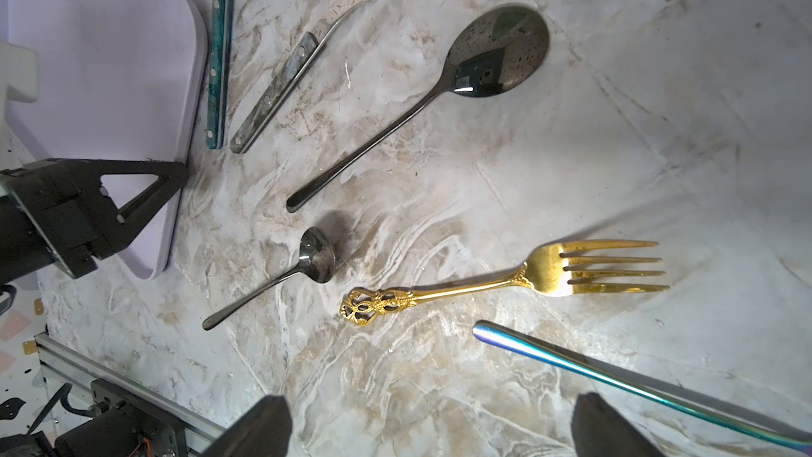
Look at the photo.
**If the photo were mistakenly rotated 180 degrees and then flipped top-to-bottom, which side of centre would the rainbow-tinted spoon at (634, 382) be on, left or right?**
Left

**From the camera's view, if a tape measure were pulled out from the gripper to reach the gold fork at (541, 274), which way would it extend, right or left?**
Right

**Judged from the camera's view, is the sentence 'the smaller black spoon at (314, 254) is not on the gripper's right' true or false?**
True

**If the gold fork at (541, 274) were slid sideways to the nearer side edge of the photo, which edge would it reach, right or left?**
Right

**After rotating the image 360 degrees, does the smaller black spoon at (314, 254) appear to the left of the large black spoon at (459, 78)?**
Yes

